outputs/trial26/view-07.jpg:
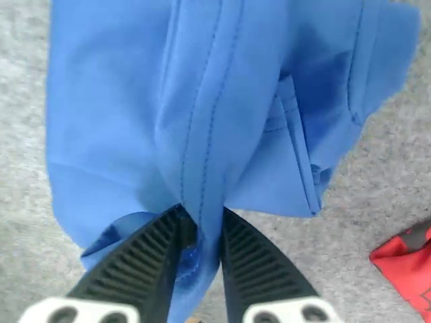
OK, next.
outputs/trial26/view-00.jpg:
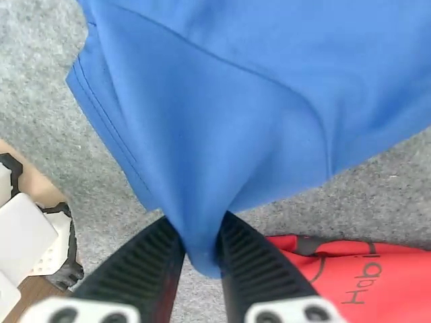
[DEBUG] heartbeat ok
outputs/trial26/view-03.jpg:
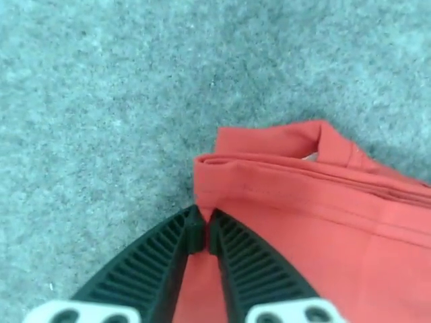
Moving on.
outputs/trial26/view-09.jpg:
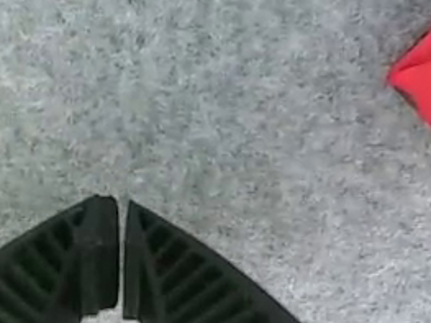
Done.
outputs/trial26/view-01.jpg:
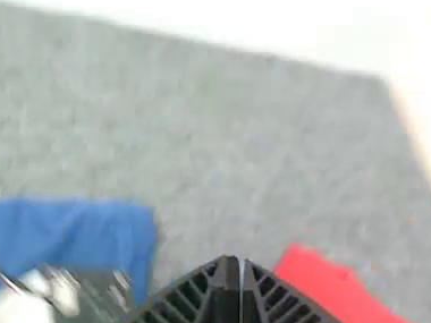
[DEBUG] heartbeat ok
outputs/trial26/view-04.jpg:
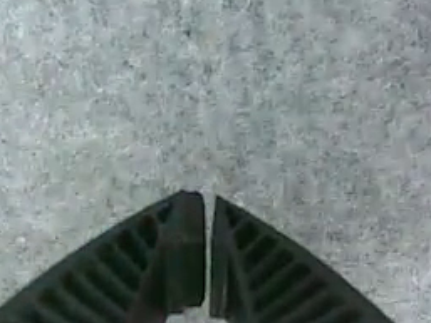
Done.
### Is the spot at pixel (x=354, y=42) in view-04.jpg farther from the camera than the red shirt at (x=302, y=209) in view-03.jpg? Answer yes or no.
yes

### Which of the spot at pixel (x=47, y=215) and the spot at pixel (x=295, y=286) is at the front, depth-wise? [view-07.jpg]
the spot at pixel (x=295, y=286)

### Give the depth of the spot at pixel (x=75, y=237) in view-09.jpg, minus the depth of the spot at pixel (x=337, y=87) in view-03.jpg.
-0.034 m

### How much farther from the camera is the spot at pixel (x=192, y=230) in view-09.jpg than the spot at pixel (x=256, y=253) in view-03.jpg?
0.133 m

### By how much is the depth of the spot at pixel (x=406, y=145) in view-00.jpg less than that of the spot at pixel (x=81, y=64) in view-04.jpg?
0.036 m

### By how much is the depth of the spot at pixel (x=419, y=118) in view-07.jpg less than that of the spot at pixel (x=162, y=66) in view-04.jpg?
0.037 m

